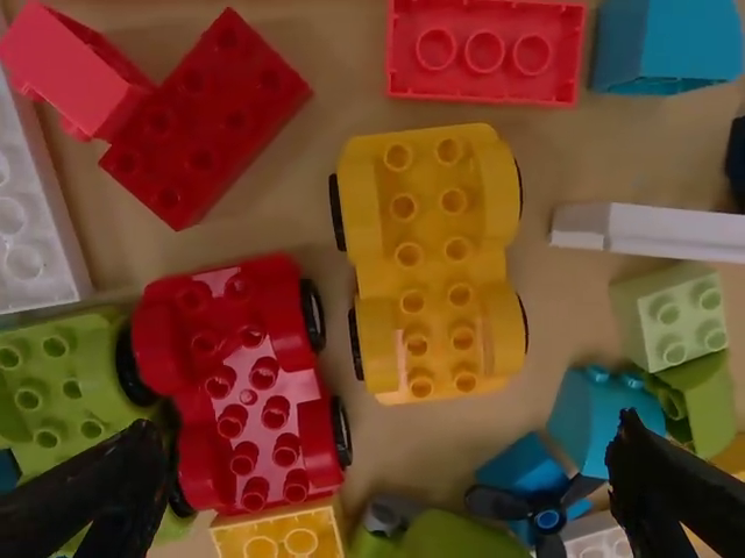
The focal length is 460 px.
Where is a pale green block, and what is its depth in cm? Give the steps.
Pixel: (673, 314)
Opposite edges: (660, 272), (686, 362)
Size in the image = sqrt((686 - 660)**2 + (362 - 272)**2) = 94 px
Actual size ~ 3.5 cm
Distance from the camera = focal length * actual size / size in the image = 460 * 3.5 / 94 = 17.1 cm
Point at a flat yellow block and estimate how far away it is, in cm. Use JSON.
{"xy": [279, 533], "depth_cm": 17.5}
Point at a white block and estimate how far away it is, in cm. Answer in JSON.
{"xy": [664, 231], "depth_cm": 13.9}
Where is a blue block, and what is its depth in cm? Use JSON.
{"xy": [671, 45], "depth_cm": 13.6}
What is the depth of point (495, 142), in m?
0.146
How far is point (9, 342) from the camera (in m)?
0.157
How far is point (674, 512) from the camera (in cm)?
7.4
